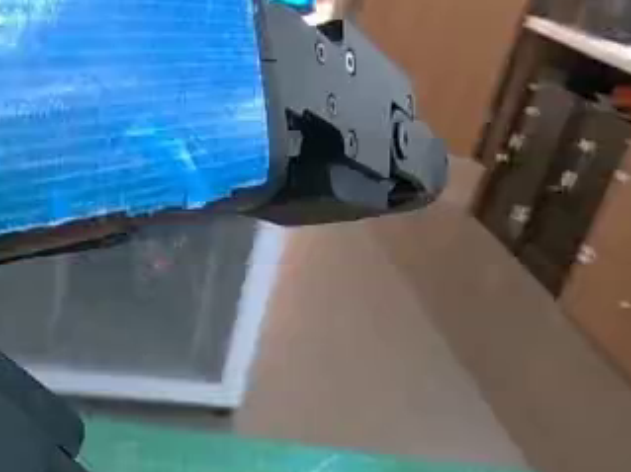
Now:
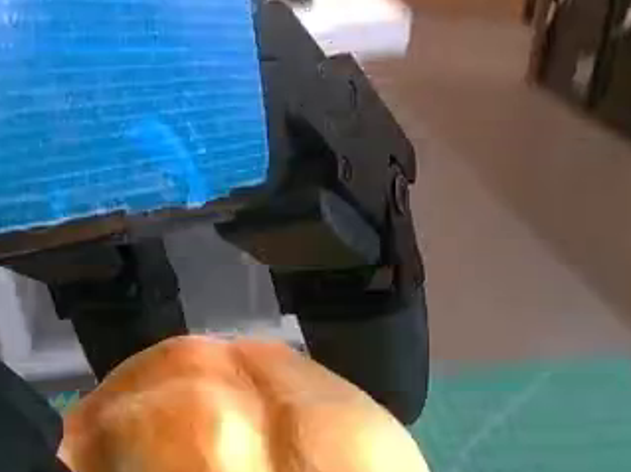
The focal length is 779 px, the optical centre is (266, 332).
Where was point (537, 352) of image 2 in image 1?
[438, 459]
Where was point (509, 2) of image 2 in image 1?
[466, 132]
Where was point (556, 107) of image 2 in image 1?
[490, 241]
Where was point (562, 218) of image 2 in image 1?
[479, 343]
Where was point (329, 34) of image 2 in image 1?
hidden
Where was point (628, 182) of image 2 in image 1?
[539, 323]
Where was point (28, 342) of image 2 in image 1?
out of view
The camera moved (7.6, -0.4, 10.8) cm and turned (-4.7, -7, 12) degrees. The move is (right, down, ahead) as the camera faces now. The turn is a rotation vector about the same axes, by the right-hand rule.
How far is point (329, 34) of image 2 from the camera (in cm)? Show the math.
In image 1: hidden, so can't triangulate
Depth ≈ 99.6 cm
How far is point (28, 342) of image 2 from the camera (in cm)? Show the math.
In image 1: out of view, so can't triangulate
Depth ≈ 142.2 cm
